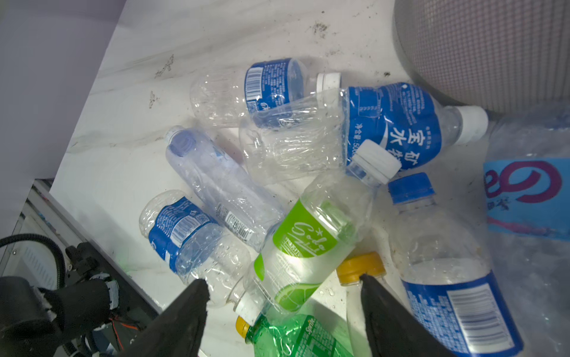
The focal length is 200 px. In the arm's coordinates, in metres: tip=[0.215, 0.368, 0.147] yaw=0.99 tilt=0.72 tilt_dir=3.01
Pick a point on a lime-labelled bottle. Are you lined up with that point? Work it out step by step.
Lime-labelled bottle: pixel (305, 234)
Where the gripper would land if lowered vertically: (308, 257)
Offset right in the picture ≈ -0.002 m
Offset up in the picture ≈ 0.016 m
Picture right, in the arm's axes = (cos(yaw), sin(yaw)) = (cos(0.99), sin(0.99)) = (0.549, 0.836)
Picture up, in the arm's axes = (-sin(yaw), cos(yaw)) = (-0.836, 0.549)
Move = offset right · picture right + offset up · picture up = -0.002 · (0.549, 0.836) + 0.016 · (-0.836, 0.549) = (-0.014, 0.007) m
Target = tip + move = (0.215, 0.368) + (-0.014, 0.007) = (0.201, 0.375) m
Length of the move = √((-0.014)² + 0.007²) = 0.016 m
Lined up (within 0.02 m)? 0.016 < 0.02, so yes
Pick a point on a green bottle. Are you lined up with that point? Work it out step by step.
Green bottle: pixel (295, 336)
Where the gripper would land if lowered vertically: (308, 257)
Offset right in the picture ≈ -0.022 m
Offset up in the picture ≈ -0.073 m
Picture right, in the arm's axes = (cos(yaw), sin(yaw)) = (cos(0.99), sin(0.99)) = (0.549, 0.836)
Picture up, in the arm's axes = (-sin(yaw), cos(yaw)) = (-0.836, 0.549)
Move = offset right · picture right + offset up · picture up = -0.022 · (0.549, 0.836) + (-0.073) · (-0.836, 0.549) = (0.049, -0.058) m
Target = tip + move = (0.215, 0.368) + (0.049, -0.058) = (0.264, 0.310) m
Length of the move = √(0.049² + (-0.058)²) = 0.076 m
Lined up (within 0.02 m)? 0.076 ≥ 0.02, so no
